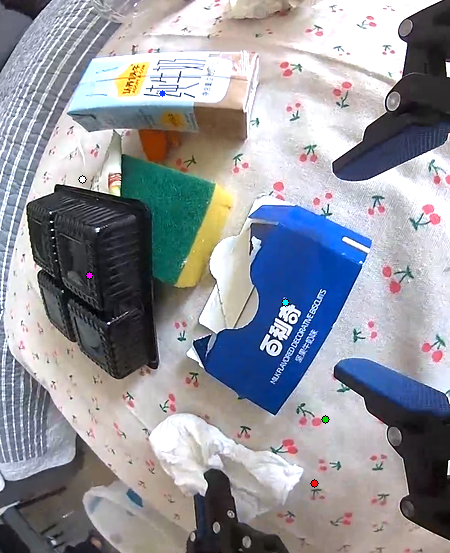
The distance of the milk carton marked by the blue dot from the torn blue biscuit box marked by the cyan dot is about thirteen centimetres.
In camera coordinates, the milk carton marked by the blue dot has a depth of thirteen centimetres.
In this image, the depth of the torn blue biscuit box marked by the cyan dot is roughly thirteen centimetres.
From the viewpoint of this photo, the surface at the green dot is fourteen centimetres away.
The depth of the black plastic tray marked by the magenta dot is fourteen centimetres.
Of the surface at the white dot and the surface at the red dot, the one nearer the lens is the surface at the red dot.
